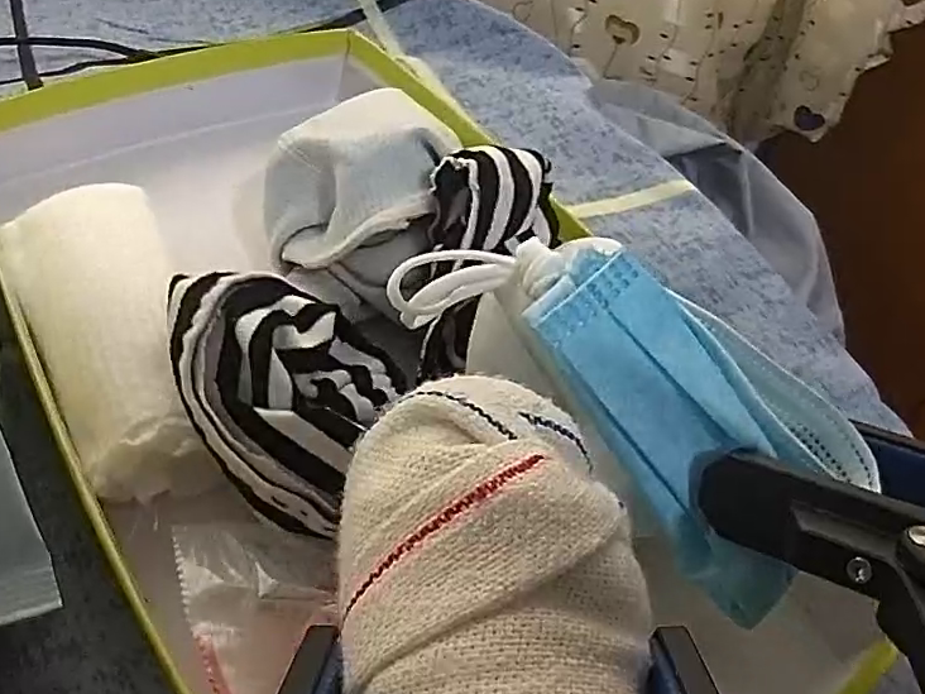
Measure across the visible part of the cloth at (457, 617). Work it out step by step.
Real size ≈ 4.4 cm
Edges: (342, 622), (648, 611)
Size in the image = √((648 − 342)² + (622 − 611)²) = 306 px
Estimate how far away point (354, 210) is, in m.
0.187
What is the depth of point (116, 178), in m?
0.229
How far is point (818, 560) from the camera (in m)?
0.133
